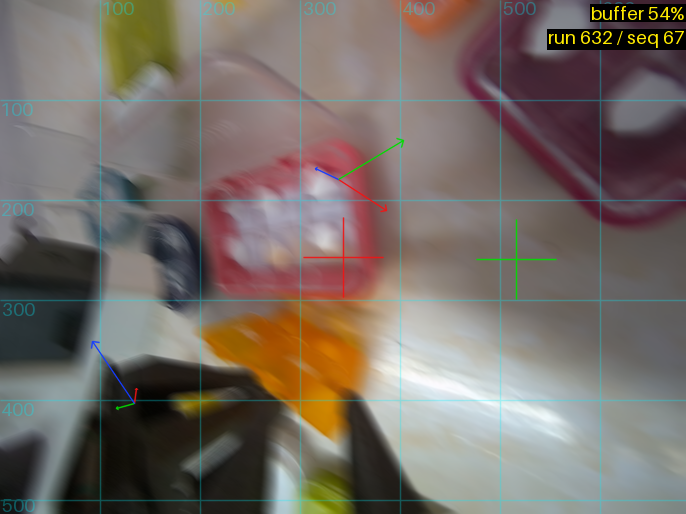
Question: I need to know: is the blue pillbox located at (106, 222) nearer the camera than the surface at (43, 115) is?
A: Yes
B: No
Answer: A

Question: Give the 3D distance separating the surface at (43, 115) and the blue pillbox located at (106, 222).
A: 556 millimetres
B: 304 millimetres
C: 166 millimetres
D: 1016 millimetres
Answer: B

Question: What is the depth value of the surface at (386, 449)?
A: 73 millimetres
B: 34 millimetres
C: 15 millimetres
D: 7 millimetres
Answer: A

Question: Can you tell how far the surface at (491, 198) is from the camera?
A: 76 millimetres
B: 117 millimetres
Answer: B

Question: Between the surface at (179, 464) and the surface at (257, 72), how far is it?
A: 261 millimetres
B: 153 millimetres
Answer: B

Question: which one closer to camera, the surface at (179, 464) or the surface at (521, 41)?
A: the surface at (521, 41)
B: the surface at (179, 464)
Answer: A

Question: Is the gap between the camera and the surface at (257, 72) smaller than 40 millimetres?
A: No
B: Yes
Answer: A

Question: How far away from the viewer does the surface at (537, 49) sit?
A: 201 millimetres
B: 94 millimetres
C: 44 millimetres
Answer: B

